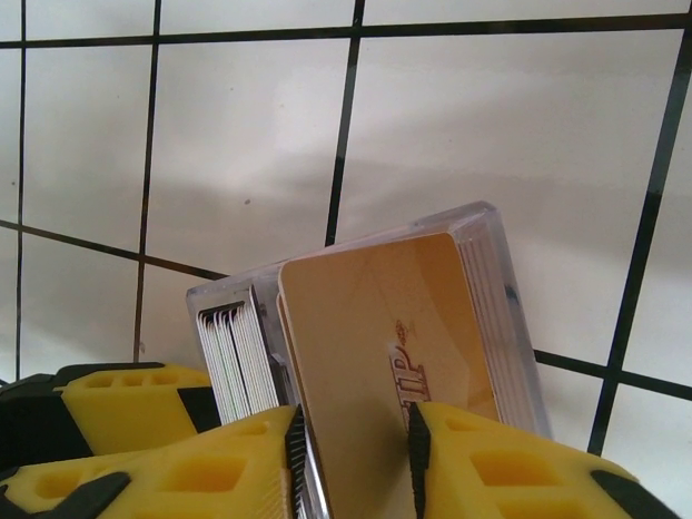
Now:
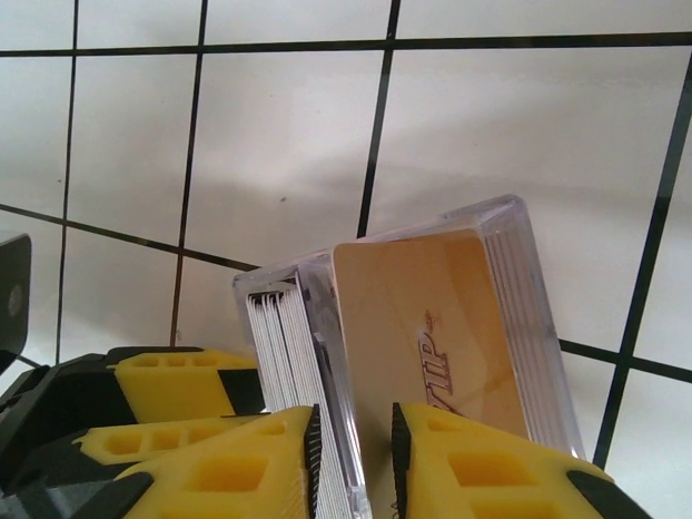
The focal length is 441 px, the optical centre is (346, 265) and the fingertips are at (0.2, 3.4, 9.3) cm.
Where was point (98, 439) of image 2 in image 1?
[28, 480]
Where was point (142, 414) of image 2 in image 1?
[92, 442]
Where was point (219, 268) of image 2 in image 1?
[183, 277]
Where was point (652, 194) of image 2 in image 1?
[642, 190]
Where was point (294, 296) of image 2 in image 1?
[248, 314]
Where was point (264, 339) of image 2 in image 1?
[216, 359]
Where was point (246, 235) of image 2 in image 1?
[210, 241]
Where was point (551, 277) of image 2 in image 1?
[529, 286]
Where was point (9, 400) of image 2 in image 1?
out of view
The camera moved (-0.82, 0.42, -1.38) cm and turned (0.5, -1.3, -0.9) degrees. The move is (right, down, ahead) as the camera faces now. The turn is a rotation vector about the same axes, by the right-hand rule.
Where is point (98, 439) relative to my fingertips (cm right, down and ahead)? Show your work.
Match in image 1: (28, 480)
Lens distortion: small
Corrected for the turn = (28, 480) rotated by (-0.5, 1.3, 0.9) degrees = (38, 476)
Disparity in x = 38 - 98 = -60 px
Pixels from centre = 38 - 346 = -308 px
Depth = (focal length * move right - pixels from centre * move ahead) / disparity = (441 * (-0.82) - (-308) * (-1.38)) / (-60) = (-361.62 - 425.04) / (-60) = -786.66 / (-60) = 13.1 cm
Right of the camera = (x - centre x) * depth / focal length = (98 - 346) * 13.1 / 441 = -7.4 cm
Down from the camera = (y - centre y) * depth / focal length = (439 - 265) * 13.1 / 441 = 5.2 cm
From the fingertips = (right, down, depth) - fingertips = (-7.4, 5.2, 13.1) - (0.2, 3.4, 9.3) = (-7.6, 1.8, 3.8) cm
Between the fingers? no
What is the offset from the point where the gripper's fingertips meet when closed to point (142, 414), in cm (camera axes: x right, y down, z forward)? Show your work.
Match in image 1: (92, 442)
Lens distortion: small
Corrected for the turn = (92, 442) rotated by (-0.5, 1.3, 0.9) degrees = (102, 440)
Disparity in x = 102 - 142 = -40 px
Pixels from centre = 102 - 346 = -244 px
Depth = (focal length * move right - pixels from centre * move ahead) / disparity = (441 * (-0.82) - (-244) * (-1.38)) / (-40) = (-361.62 - 336.72) / (-40) = -698.34 / (-40) = 17.5 cm
Right of the camera = (x - centre x) * depth / focal length = (142 - 346) * 17.5 / 441 = -8.1 cm
Down from the camera = (y - centre y) * depth / focal length = (414 - 265) * 17.5 / 441 = 5.9 cm
From the fingertips = (right, down, depth) - fingertips = (-8.1, 5.9, 17.5) - (0.2, 3.4, 9.3) = (-8.3, 2.5, 8.2) cm
Between the fingers? no
